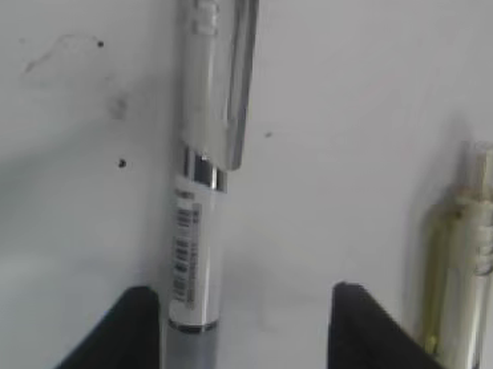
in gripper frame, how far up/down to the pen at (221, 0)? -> up 5.5 cm
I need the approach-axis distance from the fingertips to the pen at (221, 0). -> 3.7 cm
